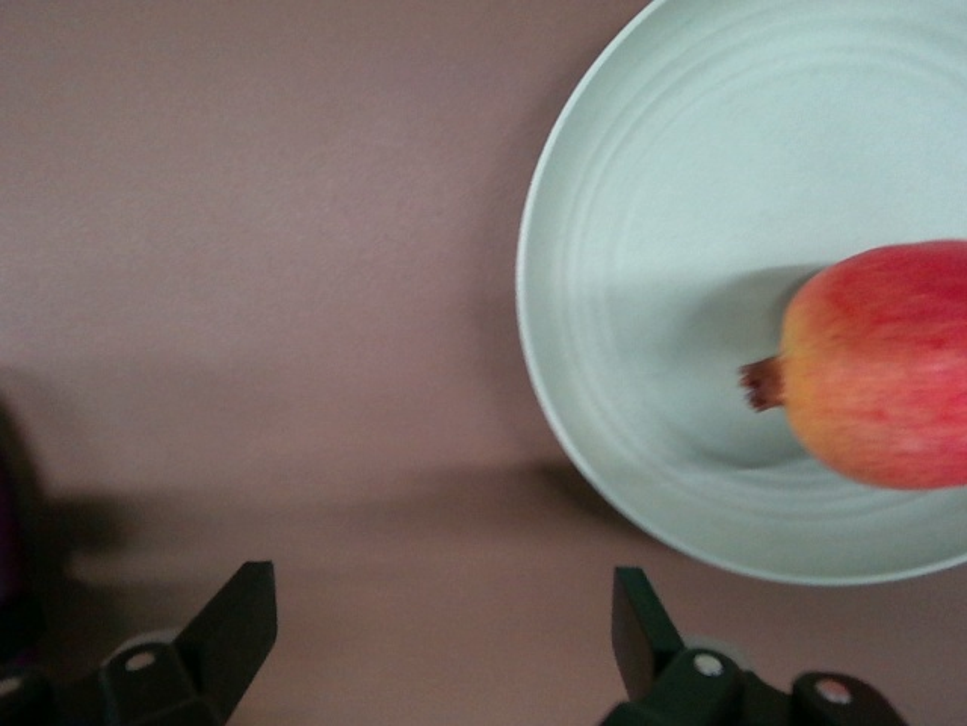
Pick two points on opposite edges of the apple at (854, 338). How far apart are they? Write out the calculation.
Actual size ~ 7.0 cm
Edges: (854, 256), (854, 478)
Apparent size = 478 - 256 = 222 px
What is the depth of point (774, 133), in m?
0.214
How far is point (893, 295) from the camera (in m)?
0.169
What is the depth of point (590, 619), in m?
0.259
